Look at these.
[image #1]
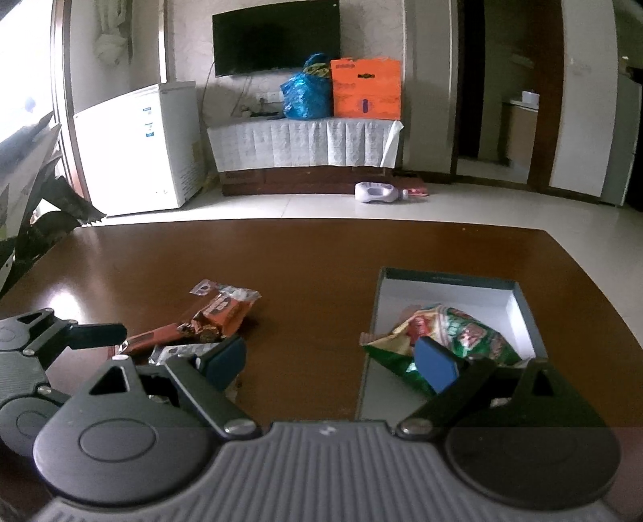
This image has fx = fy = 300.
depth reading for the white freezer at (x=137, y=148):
1.57 m.
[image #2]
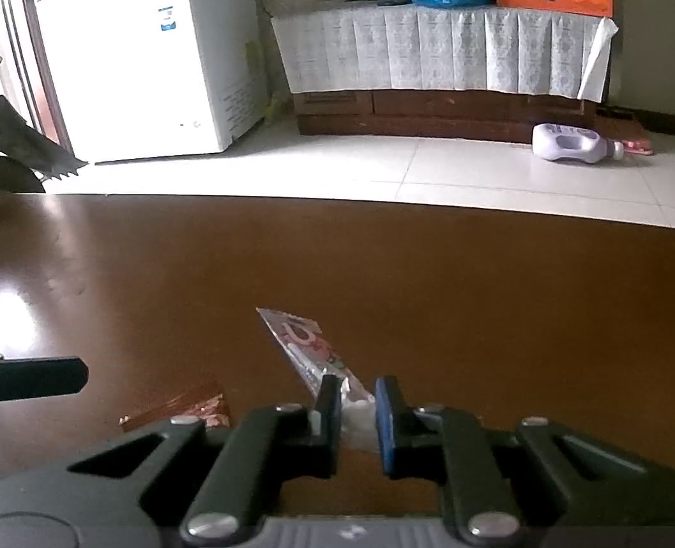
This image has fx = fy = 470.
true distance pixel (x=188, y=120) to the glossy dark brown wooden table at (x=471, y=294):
1.73 m.
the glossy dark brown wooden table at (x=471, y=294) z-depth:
0.29 m.
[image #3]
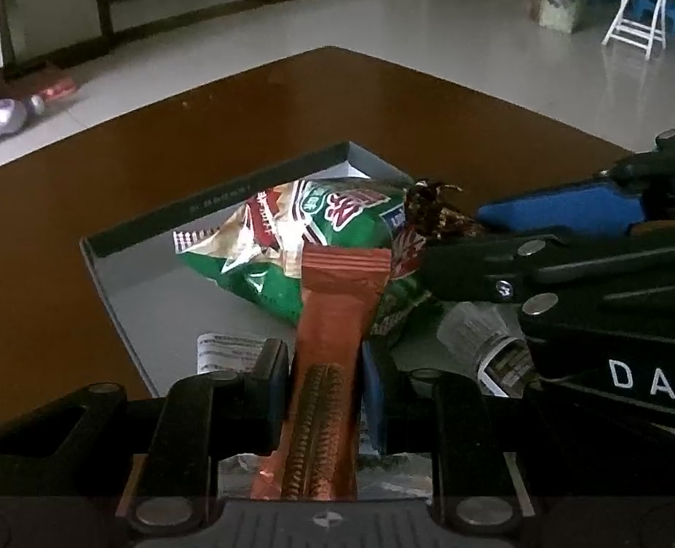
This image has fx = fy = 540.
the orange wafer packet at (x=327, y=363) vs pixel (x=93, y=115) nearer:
The orange wafer packet at (x=327, y=363).
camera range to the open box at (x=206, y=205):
0.28 m.
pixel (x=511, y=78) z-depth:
1.83 m.
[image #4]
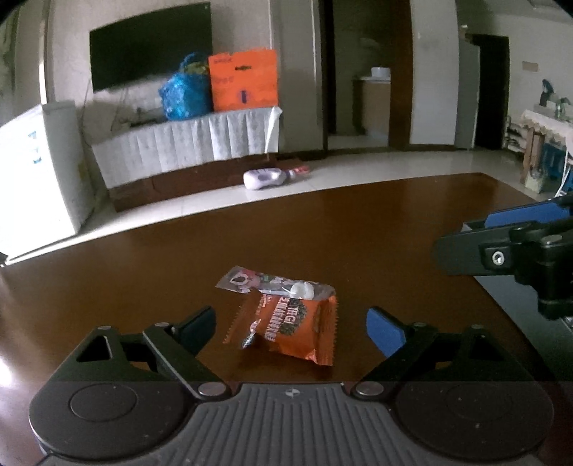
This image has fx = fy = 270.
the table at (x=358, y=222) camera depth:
0.32 m.
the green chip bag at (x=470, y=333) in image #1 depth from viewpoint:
0.21 m.
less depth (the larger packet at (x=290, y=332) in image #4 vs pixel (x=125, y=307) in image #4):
The larger packet at (x=290, y=332) in image #4.
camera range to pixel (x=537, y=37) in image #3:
2.27 m.
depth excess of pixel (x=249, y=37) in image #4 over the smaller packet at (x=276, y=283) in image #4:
1.34 m.
